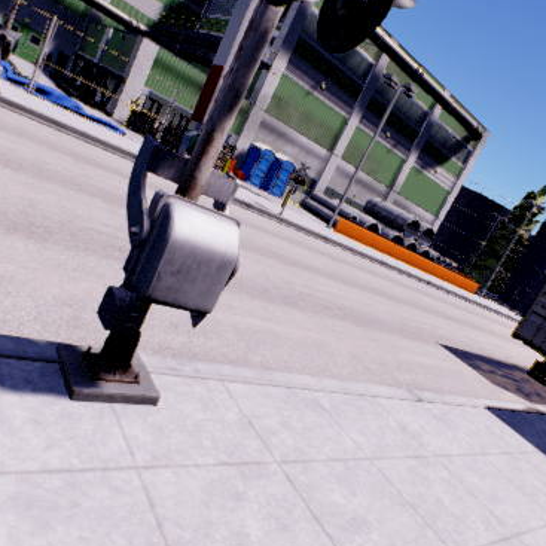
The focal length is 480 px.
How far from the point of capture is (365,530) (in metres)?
3.69

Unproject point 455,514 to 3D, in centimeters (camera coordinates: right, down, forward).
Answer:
(187, 247, 450)

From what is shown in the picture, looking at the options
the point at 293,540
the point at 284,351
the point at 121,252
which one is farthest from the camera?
the point at 121,252

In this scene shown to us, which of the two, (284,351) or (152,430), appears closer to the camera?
(152,430)

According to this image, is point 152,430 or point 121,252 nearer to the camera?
point 152,430

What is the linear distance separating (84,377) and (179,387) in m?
0.92

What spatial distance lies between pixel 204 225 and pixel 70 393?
65.1 inches

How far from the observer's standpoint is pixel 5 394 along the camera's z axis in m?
3.57

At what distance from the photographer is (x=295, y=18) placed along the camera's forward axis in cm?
3380

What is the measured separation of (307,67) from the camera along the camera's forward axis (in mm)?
35835

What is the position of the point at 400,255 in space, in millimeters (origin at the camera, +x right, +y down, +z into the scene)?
(9858, -1315, 35290)

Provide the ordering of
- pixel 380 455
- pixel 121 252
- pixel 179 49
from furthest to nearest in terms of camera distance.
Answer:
pixel 179 49
pixel 121 252
pixel 380 455

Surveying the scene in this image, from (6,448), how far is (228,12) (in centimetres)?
4612

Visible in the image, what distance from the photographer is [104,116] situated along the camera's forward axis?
30068 millimetres

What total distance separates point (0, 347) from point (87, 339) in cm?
128

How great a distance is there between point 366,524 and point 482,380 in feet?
31.5

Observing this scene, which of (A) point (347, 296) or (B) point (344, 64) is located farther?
(B) point (344, 64)

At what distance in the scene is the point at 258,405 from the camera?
4.92 metres

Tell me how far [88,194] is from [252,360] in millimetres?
6608

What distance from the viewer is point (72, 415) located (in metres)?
3.64

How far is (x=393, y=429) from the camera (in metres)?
5.81

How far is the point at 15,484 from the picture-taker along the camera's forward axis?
9.46 ft

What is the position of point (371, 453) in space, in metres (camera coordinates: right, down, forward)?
(1.08, 1.97, 4.97)
